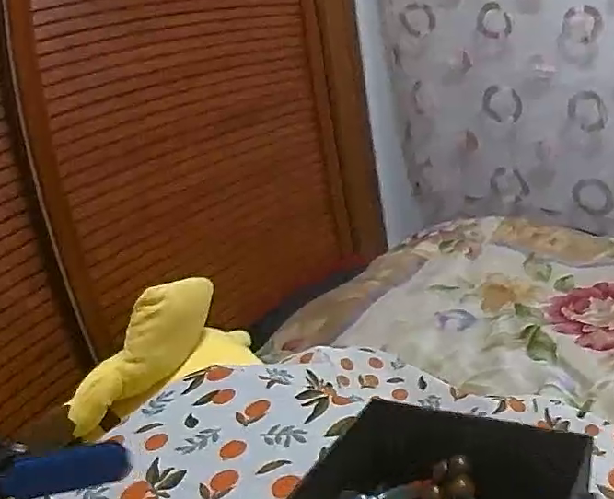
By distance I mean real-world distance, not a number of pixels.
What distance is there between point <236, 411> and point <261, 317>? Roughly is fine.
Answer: 76 centimetres
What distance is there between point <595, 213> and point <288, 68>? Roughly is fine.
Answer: 131 centimetres
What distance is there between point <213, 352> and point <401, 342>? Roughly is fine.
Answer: 39 centimetres
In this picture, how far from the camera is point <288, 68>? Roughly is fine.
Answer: 125 centimetres
